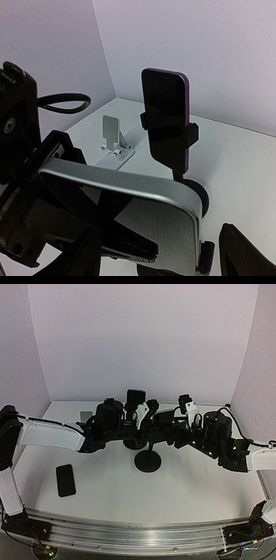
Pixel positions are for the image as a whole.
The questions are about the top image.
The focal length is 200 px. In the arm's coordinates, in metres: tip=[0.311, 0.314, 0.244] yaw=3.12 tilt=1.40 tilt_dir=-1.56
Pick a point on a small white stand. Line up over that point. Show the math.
Small white stand: at (115, 139)
Going straight down, the gripper lands at: (158, 239)
Offset right in the picture: about -0.134 m
Offset up in the picture: about 0.344 m
Picture right, in the arm's axes = (cos(yaw), sin(yaw)) = (cos(3.12), sin(3.12)) = (-1.000, 0.022)
Picture up, in the arm's axes = (-sin(yaw), cos(yaw)) = (-0.022, -1.000)
Move = offset right * picture right + offset up * picture up = -0.134 * (-1.000, 0.022) + 0.344 * (-0.022, -1.000) = (0.126, -0.347) m
Goal = tip + move = (0.311, 0.314) + (0.126, -0.347) = (0.437, -0.033) m
Distance to move = sqrt(0.126^2 + (-0.347)^2) = 0.369 m
Lined up already (within 0.02 m)? 0.369 >= 0.02, so no
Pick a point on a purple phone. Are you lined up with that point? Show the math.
Purple phone: at (164, 118)
Going straight down, the gripper lands at: (158, 239)
Offset right in the picture: about 0.004 m
Offset up in the picture: about 0.174 m
Picture right, in the arm's axes = (cos(yaw), sin(yaw)) = (cos(3.12), sin(3.12)) = (-1.000, 0.022)
Picture up, in the arm's axes = (-sin(yaw), cos(yaw)) = (-0.022, -1.000)
Move = offset right * picture right + offset up * picture up = 0.004 * (-1.000, 0.022) + 0.174 * (-0.022, -1.000) = (-0.008, -0.174) m
Goal = tip + move = (0.311, 0.314) + (-0.008, -0.174) = (0.303, 0.140) m
Distance to move = sqrt((-0.008)^2 + (-0.174)^2) = 0.174 m
Lined up (within 0.02 m)? 0.174 >= 0.02, so no
